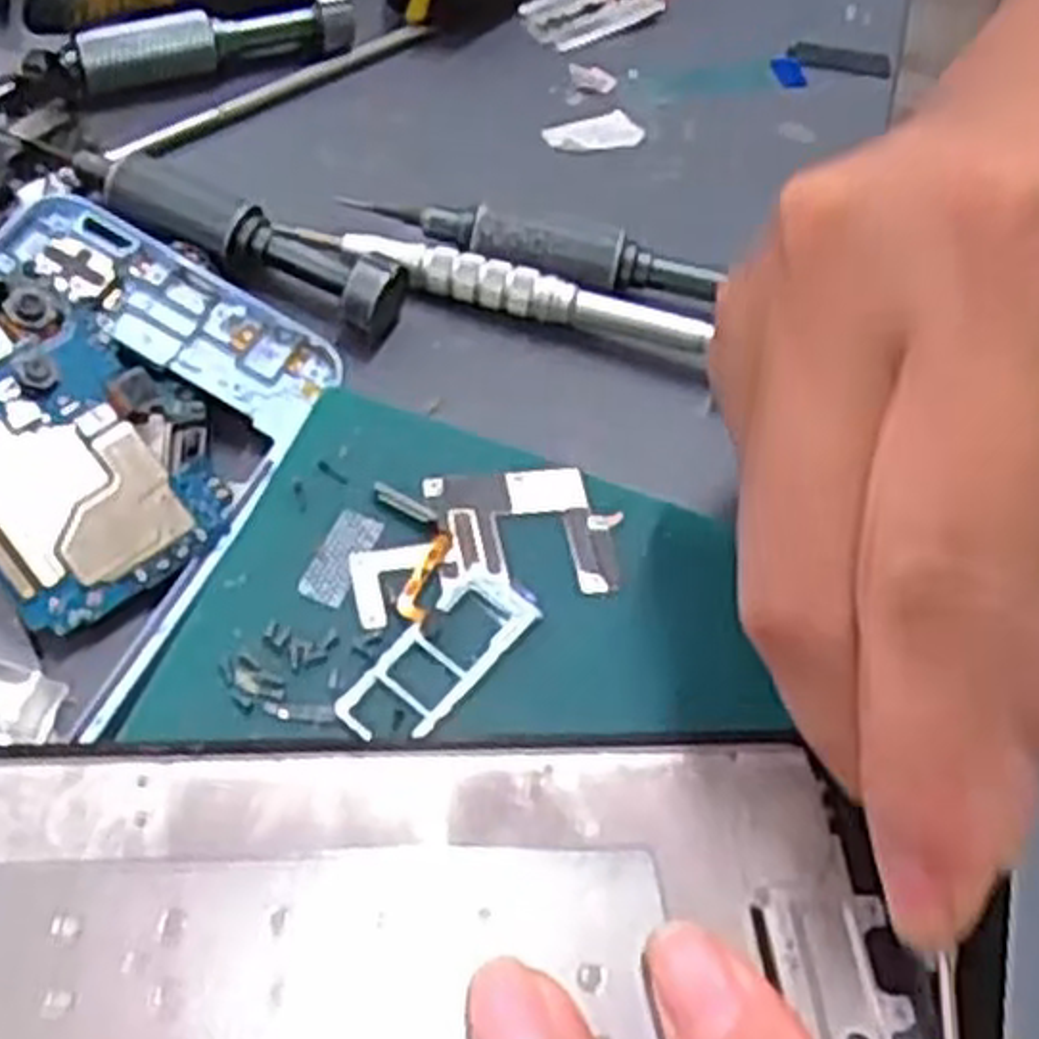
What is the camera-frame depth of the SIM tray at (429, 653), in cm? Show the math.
Opposite edges: (511, 587), (358, 740)
True span across the view ≈ 3.7 cm
Apparent span = √((511 − 358)² + (740 − 587)²) = 216 px
Focal length ≈ 1340 px
Distance from the camera = focal length × true span / apparent span = 1340 × 3.7 / 216 = 23.0 cm
